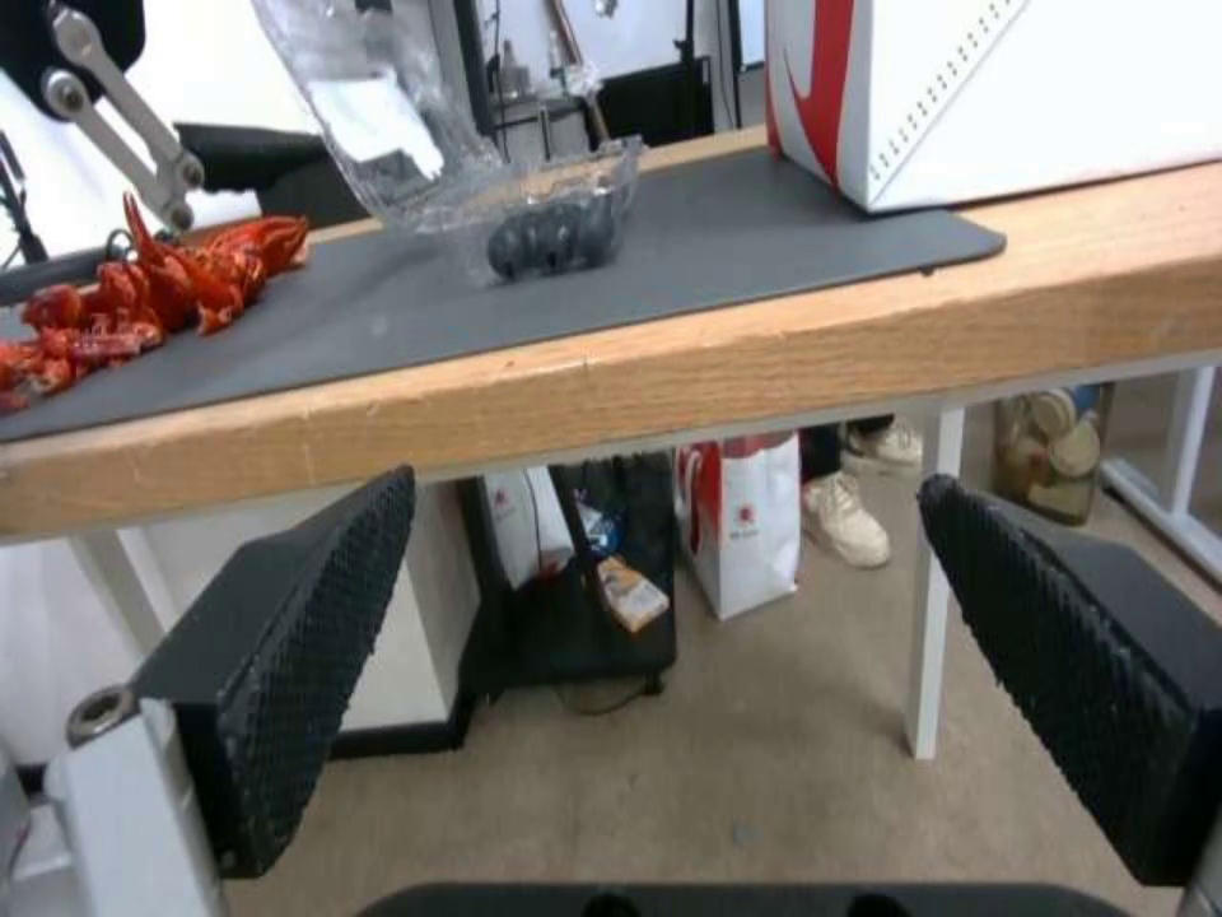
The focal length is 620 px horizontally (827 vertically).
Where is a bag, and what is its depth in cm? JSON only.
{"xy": [736, 485], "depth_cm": 126.1}
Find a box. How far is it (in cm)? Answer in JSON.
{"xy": [918, 103], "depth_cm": 24.6}
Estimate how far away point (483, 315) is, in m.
0.251
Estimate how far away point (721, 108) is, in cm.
254.6
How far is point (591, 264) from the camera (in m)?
0.281
